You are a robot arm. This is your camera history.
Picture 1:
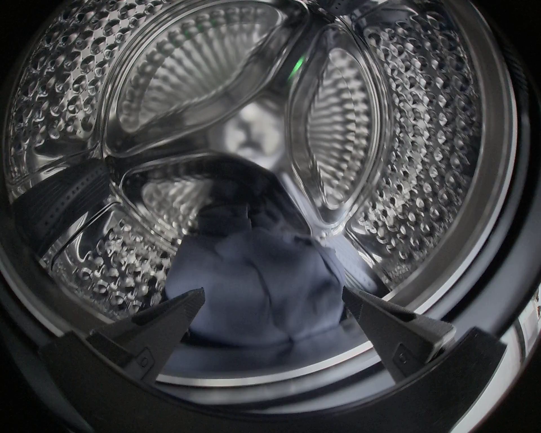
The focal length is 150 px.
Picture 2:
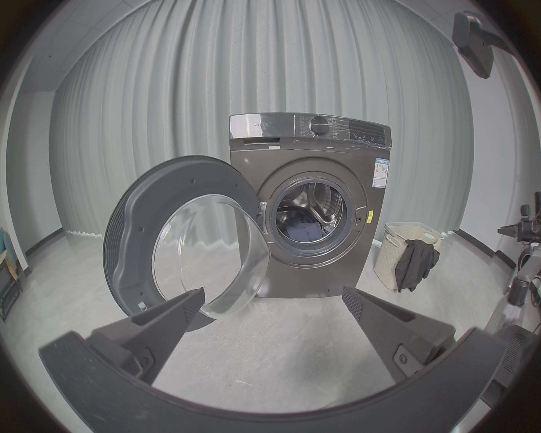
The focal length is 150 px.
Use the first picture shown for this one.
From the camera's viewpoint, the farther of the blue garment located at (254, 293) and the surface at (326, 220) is the surface at (326, 220).
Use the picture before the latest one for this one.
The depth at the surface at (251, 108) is 15.2 cm.
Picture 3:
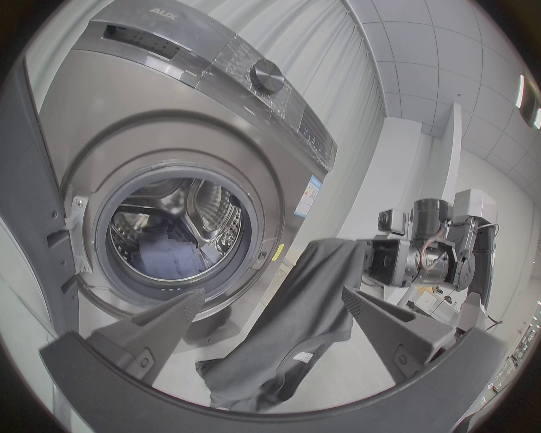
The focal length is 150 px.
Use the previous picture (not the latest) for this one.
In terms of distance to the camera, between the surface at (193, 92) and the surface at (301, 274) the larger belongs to the surface at (193, 92).
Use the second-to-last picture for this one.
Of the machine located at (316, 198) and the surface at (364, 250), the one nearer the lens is the surface at (364, 250).
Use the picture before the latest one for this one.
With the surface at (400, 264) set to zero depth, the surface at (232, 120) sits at -16.3 cm.
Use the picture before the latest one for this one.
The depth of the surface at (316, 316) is 61.9 cm.
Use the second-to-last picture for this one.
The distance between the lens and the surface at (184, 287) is 28.2 cm.
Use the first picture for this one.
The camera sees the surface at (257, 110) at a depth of 15.6 cm.
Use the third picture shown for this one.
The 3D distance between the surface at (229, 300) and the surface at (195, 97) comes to 46.3 cm.
